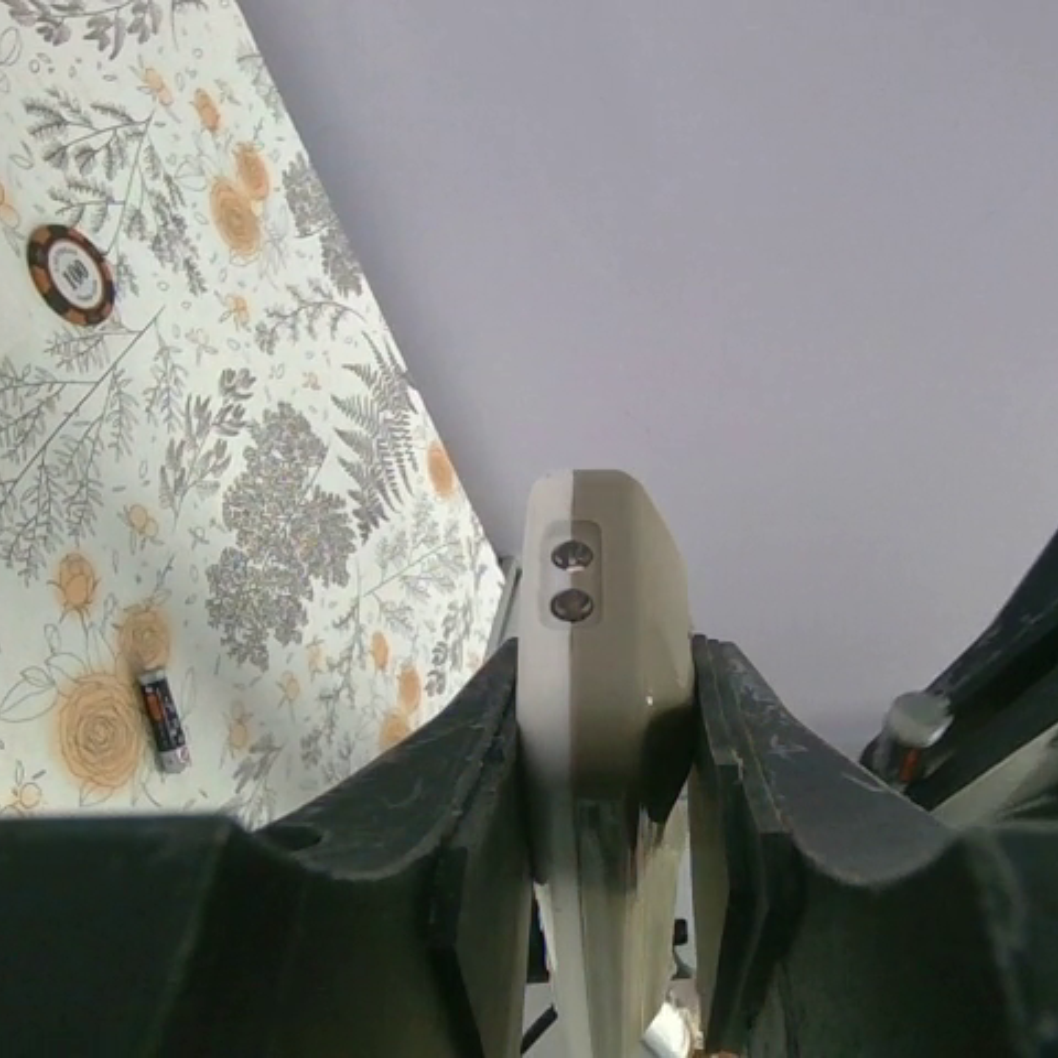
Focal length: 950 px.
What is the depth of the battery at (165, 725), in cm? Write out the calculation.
Real size ~ 4.2 cm
Edges: (151, 670), (177, 773)
Size in pixels = sqrt((177 - 151)**2 + (773 - 670)**2) = 106 px
Distance = focal length * real size / size in pixels = 950 * 4.2 / 106 = 37.6 cm
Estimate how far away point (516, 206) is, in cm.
62.2
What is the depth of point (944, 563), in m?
0.779
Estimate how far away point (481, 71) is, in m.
0.574
